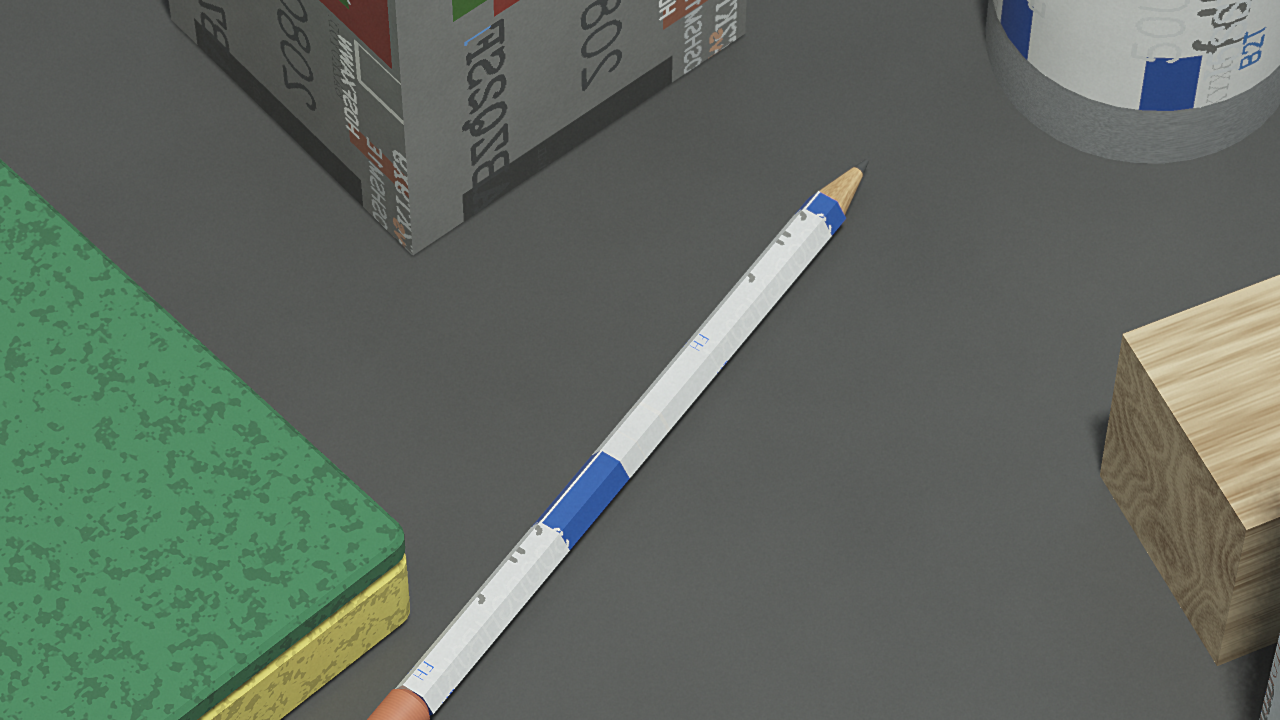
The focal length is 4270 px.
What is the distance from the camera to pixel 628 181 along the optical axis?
753 millimetres

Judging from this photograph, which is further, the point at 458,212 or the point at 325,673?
the point at 458,212

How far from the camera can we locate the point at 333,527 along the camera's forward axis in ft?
2.234

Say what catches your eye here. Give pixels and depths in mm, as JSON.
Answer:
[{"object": "pencil", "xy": [619, 455], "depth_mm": 711}]

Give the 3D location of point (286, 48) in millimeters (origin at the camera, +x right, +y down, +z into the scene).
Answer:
(-61, -54, 736)

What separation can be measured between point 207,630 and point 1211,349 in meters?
0.165

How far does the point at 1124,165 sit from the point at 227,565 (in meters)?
0.183

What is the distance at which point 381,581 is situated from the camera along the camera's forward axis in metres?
0.684

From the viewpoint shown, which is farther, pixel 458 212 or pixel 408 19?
pixel 458 212

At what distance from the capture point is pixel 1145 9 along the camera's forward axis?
72.1cm

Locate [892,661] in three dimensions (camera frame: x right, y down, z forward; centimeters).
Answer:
(4.1, 4.9, 69.6)

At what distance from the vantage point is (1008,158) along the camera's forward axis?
2.480 feet

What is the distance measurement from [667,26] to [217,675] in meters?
0.155

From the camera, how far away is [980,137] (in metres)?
0.759

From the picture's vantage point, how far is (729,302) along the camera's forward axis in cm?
72.9

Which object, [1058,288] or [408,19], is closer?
[408,19]

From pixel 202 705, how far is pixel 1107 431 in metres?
0.157

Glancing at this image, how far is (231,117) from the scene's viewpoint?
0.761 m
